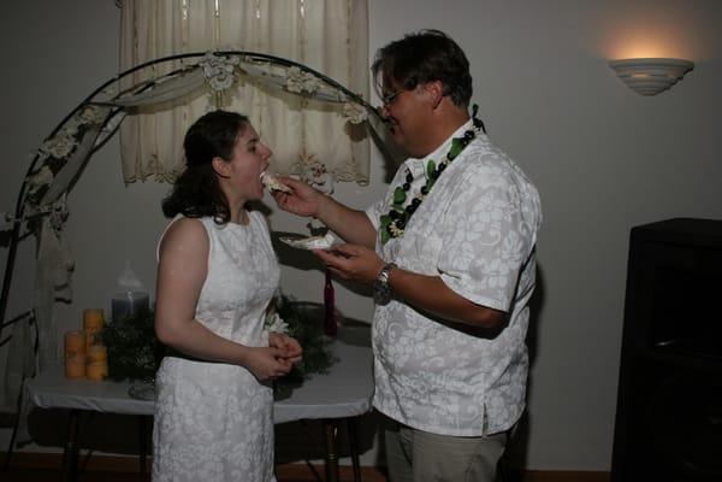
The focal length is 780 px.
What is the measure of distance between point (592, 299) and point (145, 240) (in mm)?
2001

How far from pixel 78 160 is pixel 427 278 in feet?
6.61

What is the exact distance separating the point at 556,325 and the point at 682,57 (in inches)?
49.6

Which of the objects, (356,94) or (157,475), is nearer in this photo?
(157,475)

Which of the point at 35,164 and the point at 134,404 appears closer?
the point at 134,404

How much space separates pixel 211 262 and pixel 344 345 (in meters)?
1.32

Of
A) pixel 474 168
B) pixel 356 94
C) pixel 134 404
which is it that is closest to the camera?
pixel 474 168

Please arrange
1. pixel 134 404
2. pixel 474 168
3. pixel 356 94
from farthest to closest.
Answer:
pixel 356 94 > pixel 134 404 > pixel 474 168

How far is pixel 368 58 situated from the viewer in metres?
3.27

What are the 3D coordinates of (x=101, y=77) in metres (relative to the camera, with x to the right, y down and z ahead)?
(-1.13, -0.71, 3.40)

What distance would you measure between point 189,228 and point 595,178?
2.00 metres

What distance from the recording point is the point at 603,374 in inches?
137

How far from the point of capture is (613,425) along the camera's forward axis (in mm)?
3523

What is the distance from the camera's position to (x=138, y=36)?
328 cm

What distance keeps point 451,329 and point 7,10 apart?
2.63m

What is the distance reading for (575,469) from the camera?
355cm

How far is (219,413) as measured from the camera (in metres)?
2.09

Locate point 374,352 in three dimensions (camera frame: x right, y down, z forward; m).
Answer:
(0.04, 0.29, 2.07)

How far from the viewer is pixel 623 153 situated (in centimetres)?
335

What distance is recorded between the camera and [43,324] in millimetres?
3332

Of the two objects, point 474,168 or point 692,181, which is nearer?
point 474,168

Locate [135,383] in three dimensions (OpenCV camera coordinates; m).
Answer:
(-0.84, 0.53, 2.89)

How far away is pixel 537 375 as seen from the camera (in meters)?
3.49
